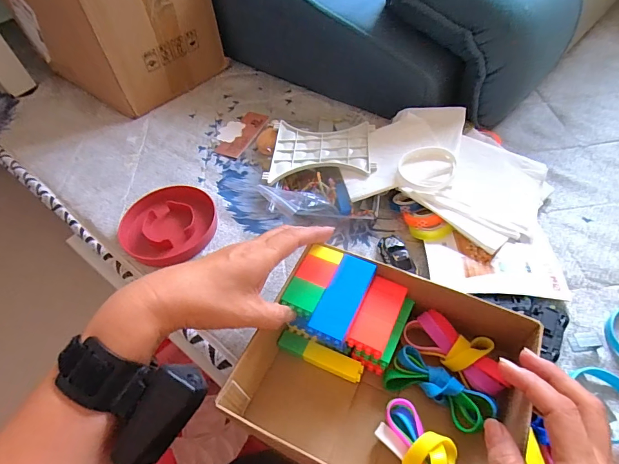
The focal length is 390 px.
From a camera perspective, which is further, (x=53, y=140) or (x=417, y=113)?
(x=53, y=140)

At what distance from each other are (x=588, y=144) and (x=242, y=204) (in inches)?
19.21

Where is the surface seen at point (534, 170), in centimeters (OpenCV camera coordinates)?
(27.4, -7.5, 47.1)

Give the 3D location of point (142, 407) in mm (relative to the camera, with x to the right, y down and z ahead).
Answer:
(-112, 118, 263)

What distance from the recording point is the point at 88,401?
0.253 meters

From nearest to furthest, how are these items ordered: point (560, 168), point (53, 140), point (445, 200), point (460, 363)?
point (460, 363) → point (445, 200) → point (560, 168) → point (53, 140)

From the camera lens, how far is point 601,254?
432 millimetres

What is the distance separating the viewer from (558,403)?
0.793 feet

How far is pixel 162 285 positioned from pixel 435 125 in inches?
15.57

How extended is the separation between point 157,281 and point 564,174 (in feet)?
1.668

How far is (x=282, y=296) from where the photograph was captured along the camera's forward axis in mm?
347

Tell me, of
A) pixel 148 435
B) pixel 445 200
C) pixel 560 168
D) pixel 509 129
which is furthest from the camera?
pixel 509 129

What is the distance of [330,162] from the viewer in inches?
20.06

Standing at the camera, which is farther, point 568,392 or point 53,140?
point 53,140

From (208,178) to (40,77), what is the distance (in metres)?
0.524

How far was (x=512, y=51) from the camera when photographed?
482mm

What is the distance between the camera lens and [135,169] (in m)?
0.591

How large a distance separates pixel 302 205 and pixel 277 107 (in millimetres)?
297

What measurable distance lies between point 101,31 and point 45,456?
1.812 ft

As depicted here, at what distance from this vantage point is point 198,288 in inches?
11.23

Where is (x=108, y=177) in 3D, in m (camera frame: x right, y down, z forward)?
(-0.303, -0.082, 0.585)

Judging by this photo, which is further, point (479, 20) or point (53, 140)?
point (53, 140)

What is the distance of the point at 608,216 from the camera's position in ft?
1.522
